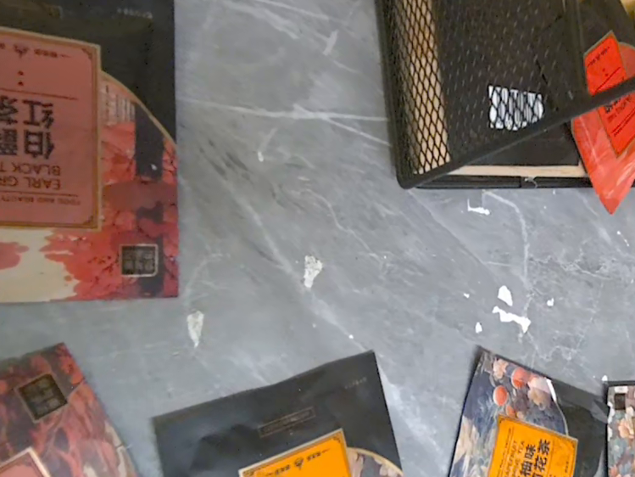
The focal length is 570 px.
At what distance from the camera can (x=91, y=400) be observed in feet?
0.582

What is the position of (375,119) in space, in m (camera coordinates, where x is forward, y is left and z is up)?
(0.234, -0.025, 0.045)

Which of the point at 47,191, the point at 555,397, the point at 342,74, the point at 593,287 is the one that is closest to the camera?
the point at 47,191

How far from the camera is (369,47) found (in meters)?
0.236

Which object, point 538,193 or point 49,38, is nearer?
point 49,38

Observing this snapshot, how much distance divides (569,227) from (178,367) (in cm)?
19.6

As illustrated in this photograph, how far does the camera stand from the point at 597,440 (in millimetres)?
258

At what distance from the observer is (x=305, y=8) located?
0.740 ft

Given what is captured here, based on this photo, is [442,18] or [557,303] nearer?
[442,18]

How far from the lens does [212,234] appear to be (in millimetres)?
200

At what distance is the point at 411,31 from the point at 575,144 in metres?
0.100

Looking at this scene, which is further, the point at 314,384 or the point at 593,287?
the point at 593,287

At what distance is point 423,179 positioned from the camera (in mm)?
218

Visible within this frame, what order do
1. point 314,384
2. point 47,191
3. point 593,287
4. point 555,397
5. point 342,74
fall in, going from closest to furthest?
point 47,191
point 314,384
point 342,74
point 555,397
point 593,287

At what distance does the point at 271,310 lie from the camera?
0.205m

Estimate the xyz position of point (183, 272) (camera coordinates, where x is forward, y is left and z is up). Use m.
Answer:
(0.195, 0.040, -0.011)

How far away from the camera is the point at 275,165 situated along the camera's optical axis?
0.212 m

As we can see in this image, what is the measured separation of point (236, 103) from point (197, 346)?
3.08 inches

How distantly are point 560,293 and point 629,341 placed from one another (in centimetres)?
6.0

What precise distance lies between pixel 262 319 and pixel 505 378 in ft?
0.374

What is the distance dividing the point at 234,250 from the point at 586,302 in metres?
0.182

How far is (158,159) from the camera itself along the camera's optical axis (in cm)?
19.4

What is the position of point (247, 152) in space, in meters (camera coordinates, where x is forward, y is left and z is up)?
(0.209, 0.022, 0.027)
